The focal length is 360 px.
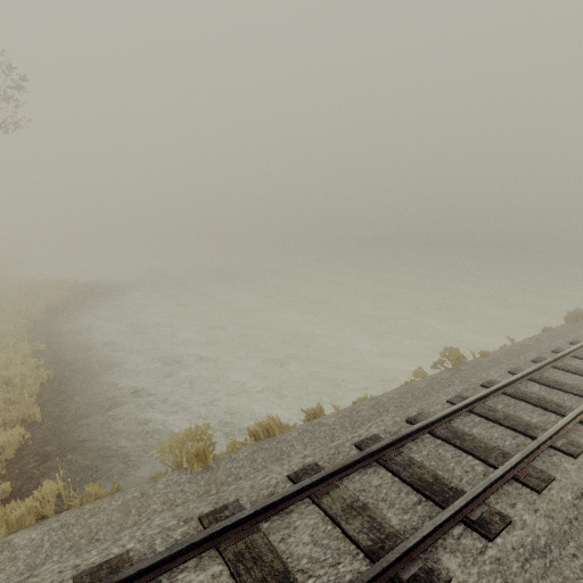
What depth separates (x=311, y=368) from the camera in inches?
486

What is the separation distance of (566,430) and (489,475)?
2.35 m

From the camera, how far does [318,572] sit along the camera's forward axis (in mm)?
3917

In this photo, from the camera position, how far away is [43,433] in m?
8.14

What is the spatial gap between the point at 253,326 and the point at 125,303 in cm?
848

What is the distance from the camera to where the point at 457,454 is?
19.5ft

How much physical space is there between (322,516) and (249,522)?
97 cm

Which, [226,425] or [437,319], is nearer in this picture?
[226,425]

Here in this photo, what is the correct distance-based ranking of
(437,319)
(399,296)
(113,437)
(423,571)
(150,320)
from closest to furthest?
1. (423,571)
2. (113,437)
3. (150,320)
4. (437,319)
5. (399,296)

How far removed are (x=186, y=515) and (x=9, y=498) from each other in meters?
3.59

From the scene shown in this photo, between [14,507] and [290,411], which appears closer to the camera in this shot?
[14,507]

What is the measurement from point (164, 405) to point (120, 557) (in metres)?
5.47

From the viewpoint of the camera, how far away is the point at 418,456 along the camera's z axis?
5939 millimetres

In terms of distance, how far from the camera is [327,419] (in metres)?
7.43

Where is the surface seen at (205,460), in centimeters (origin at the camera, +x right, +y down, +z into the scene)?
(-145, 289, 611)

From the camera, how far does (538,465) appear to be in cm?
563

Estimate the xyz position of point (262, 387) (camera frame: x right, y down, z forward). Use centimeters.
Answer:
(-84, 290, 1073)

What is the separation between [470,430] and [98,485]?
22.1 feet

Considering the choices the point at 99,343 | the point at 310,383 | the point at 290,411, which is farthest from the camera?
the point at 99,343

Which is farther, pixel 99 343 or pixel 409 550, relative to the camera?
pixel 99 343

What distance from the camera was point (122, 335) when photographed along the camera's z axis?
1537cm
